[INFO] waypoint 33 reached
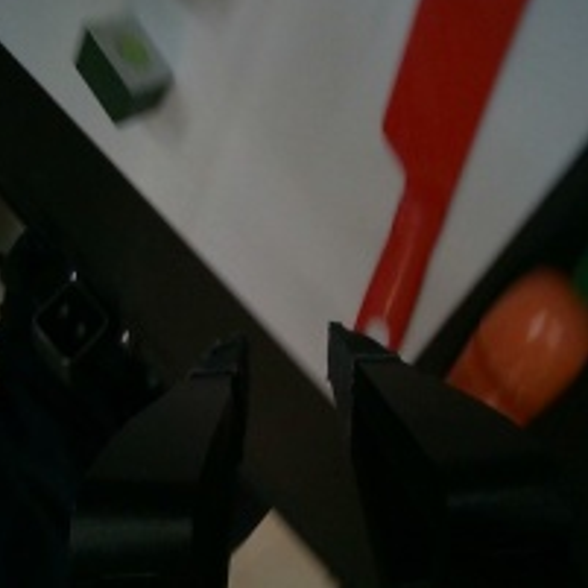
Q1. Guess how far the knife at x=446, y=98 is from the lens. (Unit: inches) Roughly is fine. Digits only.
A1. 8

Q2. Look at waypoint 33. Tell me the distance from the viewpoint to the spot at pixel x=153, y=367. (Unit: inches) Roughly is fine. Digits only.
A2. 14

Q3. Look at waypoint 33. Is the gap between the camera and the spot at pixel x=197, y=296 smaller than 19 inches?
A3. yep

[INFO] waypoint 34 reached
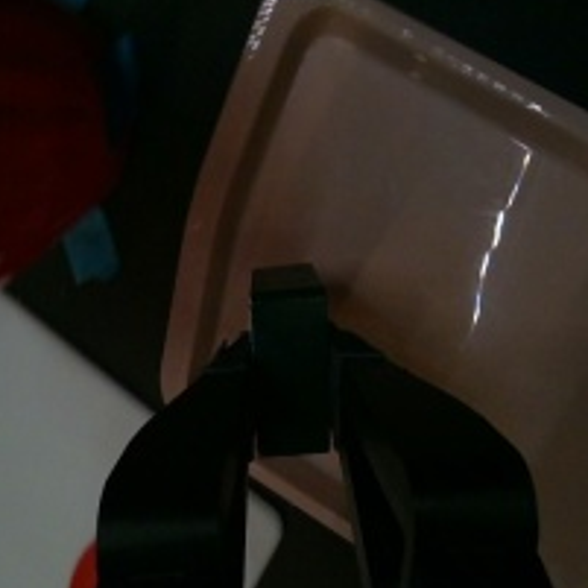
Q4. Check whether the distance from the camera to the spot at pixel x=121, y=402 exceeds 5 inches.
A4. yep

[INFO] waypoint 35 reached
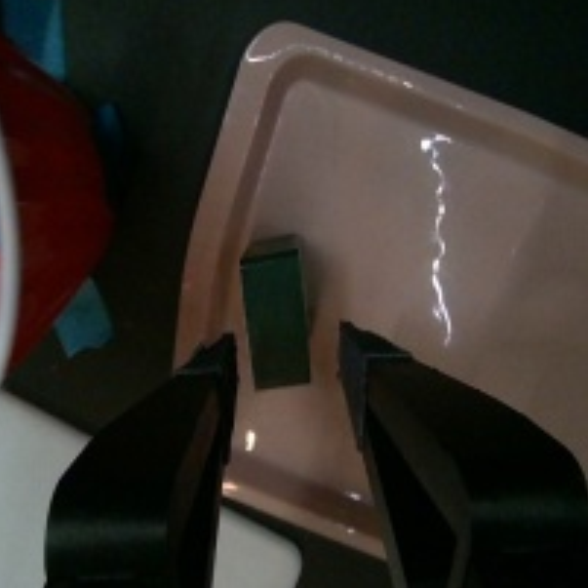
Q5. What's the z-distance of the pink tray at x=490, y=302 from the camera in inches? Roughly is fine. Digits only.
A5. 8

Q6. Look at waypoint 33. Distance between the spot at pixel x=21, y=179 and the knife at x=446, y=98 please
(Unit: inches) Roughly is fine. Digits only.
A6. 13

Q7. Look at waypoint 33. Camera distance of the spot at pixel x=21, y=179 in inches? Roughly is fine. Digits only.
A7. 14

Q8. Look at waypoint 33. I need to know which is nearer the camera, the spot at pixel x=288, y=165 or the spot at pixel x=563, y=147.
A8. spot at pixel x=563, y=147

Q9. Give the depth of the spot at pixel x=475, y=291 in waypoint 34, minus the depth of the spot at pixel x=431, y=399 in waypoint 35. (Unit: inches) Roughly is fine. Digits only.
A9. 3

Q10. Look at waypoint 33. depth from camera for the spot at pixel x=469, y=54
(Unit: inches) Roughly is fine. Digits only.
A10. 7

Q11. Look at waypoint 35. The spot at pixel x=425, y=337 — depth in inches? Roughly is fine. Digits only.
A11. 8

